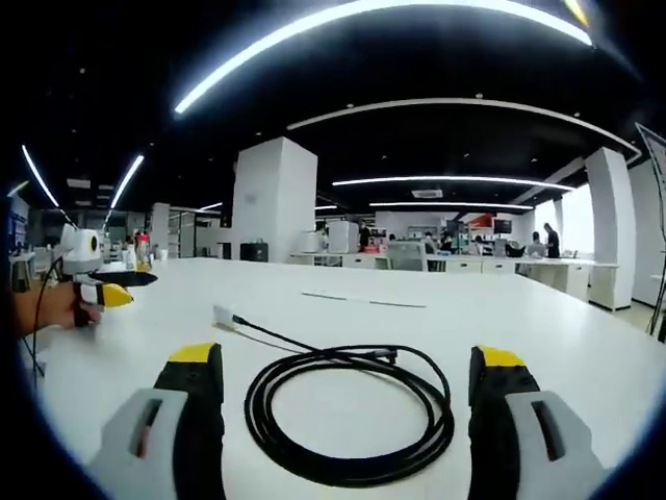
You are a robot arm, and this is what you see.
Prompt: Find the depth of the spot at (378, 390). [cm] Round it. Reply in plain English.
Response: Seen from the camera, the spot at (378, 390) lies at a depth of 16cm.

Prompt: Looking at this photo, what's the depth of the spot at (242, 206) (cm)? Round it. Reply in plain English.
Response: The estimated depth of the spot at (242, 206) from the camera is 337cm.

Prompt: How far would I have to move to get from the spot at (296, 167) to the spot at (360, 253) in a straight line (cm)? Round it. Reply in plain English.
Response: The actual distance between the spot at (296, 167) and the spot at (360, 253) is close to 189cm.

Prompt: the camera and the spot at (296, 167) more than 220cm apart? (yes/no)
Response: Yes.

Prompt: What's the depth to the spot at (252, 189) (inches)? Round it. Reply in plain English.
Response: In this image, the depth of the spot at (252, 189) is roughly 130in.

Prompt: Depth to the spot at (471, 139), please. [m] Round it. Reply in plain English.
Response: The spot at (471, 139) has a depth from the camera of 2.88m.

